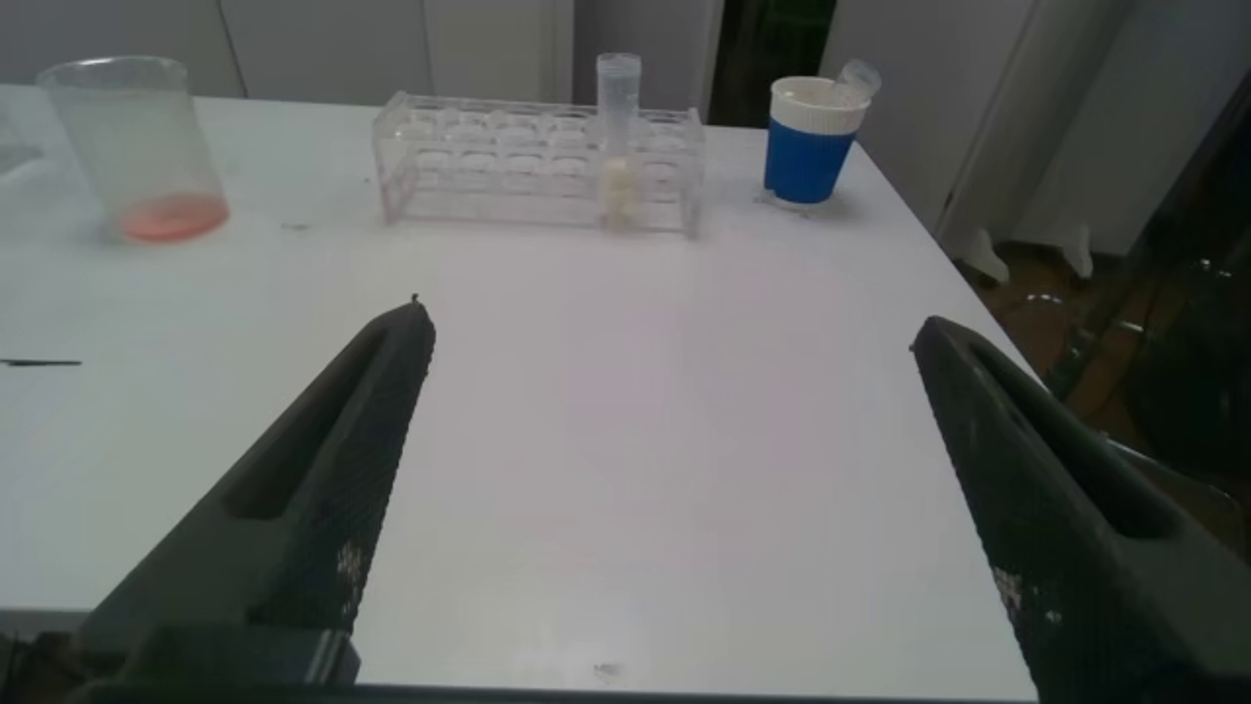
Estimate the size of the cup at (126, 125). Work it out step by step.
Actual size: about 12.1 cm
Edge pixels: (107, 59), (161, 241)
Apparent size = sqrt((161 - 107)^2 + (241 - 59)^2) = 190 px
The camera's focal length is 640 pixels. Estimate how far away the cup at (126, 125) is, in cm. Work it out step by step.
Depth = focal length * actual size / apparent size = 640 * 12.1 / 190 = 40.8 cm
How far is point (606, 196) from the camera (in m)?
0.478
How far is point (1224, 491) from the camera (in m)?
1.256
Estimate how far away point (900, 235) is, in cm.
51.6
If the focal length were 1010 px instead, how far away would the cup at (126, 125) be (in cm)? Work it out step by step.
Depth = focal length * actual size / apparent size = 1010 * 12.1 / 190 = 64.3 cm
